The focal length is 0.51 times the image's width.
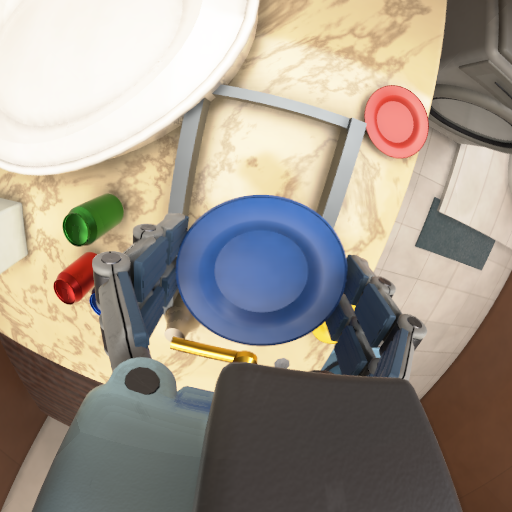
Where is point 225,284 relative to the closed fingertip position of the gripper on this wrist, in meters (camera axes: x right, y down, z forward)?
(-0.022, 0.005, 0.010)

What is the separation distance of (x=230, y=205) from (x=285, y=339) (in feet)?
0.310

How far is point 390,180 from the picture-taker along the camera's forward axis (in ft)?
1.203

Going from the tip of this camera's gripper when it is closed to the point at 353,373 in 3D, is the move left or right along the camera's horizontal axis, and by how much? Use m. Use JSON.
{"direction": "right", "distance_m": 0.045}

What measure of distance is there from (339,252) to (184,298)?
0.095 meters

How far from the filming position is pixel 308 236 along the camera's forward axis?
135 millimetres

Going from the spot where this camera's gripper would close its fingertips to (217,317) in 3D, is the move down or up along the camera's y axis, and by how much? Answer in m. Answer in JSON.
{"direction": "down", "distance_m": 0.026}

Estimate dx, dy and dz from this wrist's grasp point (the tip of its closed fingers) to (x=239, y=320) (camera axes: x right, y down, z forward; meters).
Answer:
(-0.014, 0.028, 0.014)

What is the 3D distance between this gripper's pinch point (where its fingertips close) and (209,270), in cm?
3.1

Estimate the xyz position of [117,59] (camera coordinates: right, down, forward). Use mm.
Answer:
(-209, -296, 273)

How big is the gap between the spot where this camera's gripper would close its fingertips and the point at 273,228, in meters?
0.030

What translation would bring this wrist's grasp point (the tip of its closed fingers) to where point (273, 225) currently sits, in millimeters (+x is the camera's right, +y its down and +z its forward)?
(6, -29, -14)

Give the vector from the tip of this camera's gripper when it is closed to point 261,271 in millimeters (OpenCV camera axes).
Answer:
(0, -4, 5)

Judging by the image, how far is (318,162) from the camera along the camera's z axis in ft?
1.188

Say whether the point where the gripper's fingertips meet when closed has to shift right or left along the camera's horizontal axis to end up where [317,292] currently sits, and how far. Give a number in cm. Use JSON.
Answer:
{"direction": "right", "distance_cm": 3.4}

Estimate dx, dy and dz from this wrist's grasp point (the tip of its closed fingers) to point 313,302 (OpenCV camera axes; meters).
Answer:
(0.032, 0.015, 0.005)

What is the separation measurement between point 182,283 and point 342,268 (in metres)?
0.093

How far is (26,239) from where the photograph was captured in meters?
0.428

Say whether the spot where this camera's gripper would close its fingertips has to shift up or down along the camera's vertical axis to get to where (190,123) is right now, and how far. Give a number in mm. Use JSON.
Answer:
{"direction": "up", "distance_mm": 186}

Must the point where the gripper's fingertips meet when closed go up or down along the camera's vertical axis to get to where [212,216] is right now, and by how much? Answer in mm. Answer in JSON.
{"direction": "up", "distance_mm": 33}
